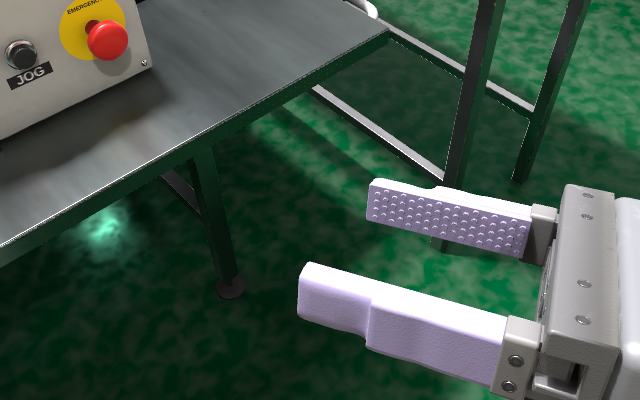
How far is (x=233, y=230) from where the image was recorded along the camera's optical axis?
1.49 metres

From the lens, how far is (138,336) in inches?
51.44

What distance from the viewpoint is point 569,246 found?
221mm

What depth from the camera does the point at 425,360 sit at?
0.21 metres

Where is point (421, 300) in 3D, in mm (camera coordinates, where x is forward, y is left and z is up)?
(208, -35, -35)

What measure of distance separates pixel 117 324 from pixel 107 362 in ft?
0.29

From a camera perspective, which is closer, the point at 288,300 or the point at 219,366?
the point at 219,366

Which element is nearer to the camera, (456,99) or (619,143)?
(619,143)

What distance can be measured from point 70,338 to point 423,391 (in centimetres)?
75.8

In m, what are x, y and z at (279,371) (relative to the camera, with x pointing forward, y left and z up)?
(1.248, 0.084, -0.354)

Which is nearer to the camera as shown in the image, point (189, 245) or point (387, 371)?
point (387, 371)

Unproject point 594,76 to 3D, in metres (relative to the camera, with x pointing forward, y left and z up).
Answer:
(1.860, -0.845, 0.380)

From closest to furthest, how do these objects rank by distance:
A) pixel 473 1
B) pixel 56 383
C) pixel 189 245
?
pixel 56 383
pixel 189 245
pixel 473 1

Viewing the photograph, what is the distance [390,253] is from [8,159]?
0.98 meters

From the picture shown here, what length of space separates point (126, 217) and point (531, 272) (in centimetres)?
99.4

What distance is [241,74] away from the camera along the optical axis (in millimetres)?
687

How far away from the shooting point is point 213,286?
4.549 feet

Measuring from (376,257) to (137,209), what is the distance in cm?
62.0

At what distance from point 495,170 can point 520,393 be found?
58.10 inches

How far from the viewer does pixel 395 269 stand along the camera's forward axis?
1408mm

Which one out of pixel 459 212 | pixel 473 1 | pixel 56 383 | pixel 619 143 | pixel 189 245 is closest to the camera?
pixel 459 212

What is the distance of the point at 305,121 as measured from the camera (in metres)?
1.75

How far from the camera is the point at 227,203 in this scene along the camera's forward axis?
61.02 inches
